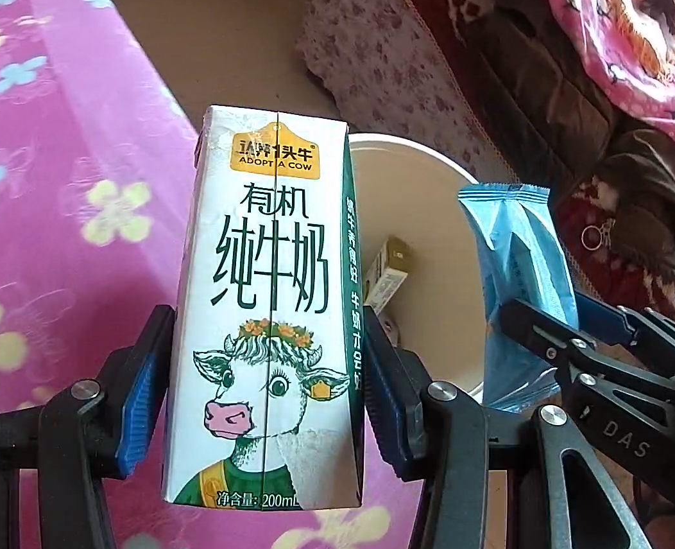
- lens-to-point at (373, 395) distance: 99 millimetres
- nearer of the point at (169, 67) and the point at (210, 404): The point at (210, 404)
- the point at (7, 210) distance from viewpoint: 145 millimetres
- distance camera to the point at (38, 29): 197 millimetres
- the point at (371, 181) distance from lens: 414 millimetres
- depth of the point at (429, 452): 75 millimetres
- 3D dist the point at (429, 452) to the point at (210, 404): 49 millimetres
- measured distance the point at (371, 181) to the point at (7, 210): 343 millimetres
